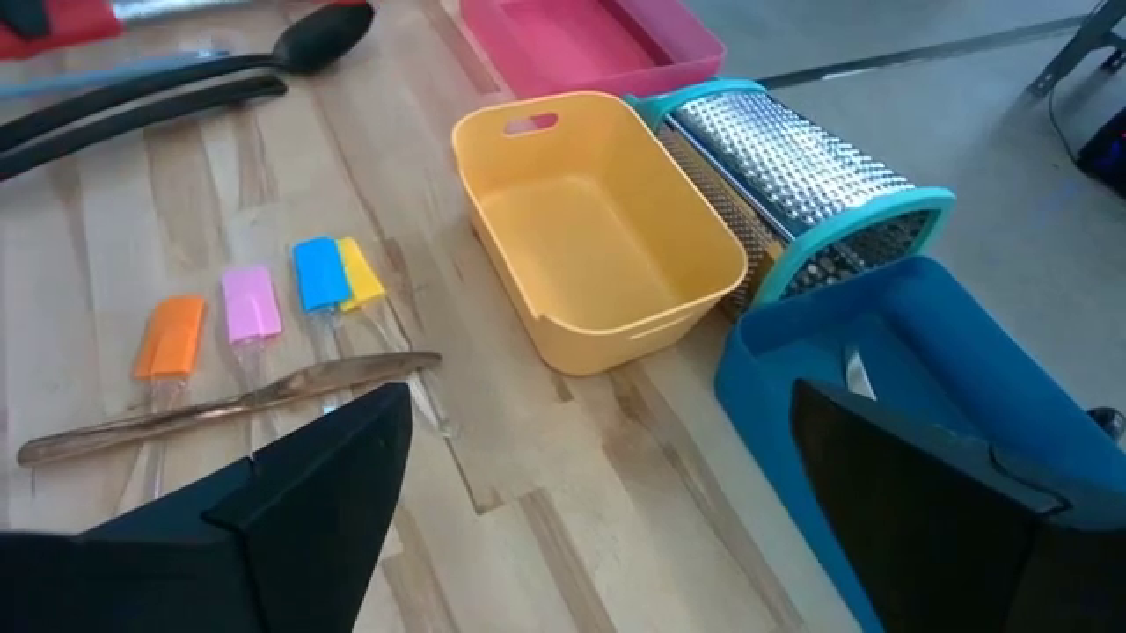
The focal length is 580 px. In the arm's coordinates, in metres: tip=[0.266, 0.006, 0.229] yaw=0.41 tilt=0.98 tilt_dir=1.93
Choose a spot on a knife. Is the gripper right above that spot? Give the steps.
Knife: at (335, 375)
Spot straight below the gripper: (542, 607)
Gap right in the picture ≈ -0.136 m
Gap up in the picture ≈ 0.130 m
Picture right, in the arm's axes = (cos(yaw), sin(yaw)) = (cos(0.41), sin(0.41)) = (0.917, 0.399)
Picture up, in the arm's axes = (-sin(yaw), cos(yaw)) = (-0.399, 0.917)
Move = gap right × picture right + gap up × picture up = -0.136 × (0.917, 0.399) + 0.130 × (-0.399, 0.917) = (-0.177, 0.065) m
Target = tip + move = (0.266, 0.006) + (-0.177, 0.065) = (0.089, 0.071) m
Distance to move = √((-0.177)² + 0.065²) = 0.189 m
Lined up (within 0.02 m)? 0.189 ≥ 0.02, so no
